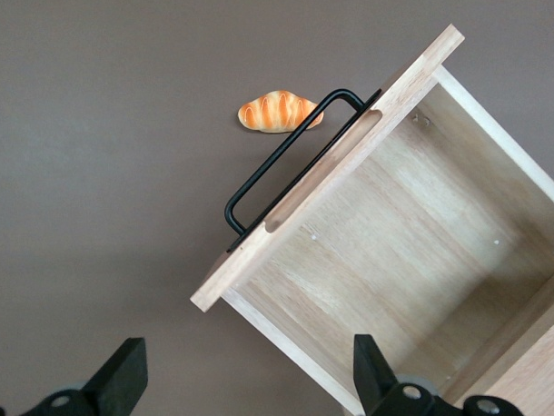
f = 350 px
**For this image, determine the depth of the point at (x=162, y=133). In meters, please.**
Its depth is about 0.556 m.

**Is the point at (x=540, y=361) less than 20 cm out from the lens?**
no

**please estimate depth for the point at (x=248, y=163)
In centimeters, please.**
Roughly 56.4 cm from the viewpoint.

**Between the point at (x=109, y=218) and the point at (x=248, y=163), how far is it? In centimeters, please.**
My estimate is 24.2 cm.

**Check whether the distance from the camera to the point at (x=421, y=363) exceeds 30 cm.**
yes

